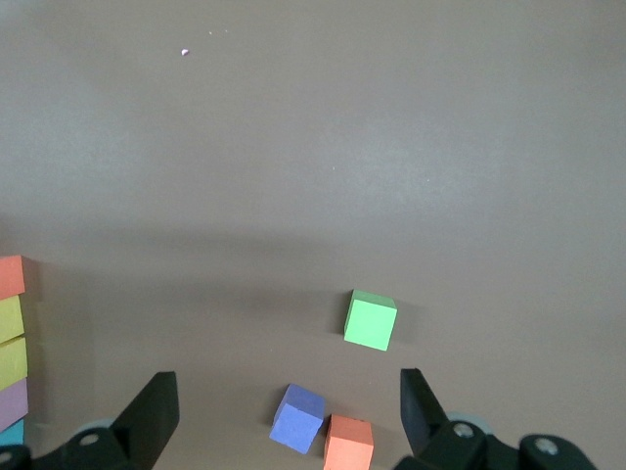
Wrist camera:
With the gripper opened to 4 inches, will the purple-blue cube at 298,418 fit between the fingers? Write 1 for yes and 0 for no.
1
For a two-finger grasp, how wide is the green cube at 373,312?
2.4 inches.
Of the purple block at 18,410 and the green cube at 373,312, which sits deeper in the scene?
The purple block.
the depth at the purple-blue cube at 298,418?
20.7 inches.
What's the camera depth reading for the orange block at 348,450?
20.9 inches.
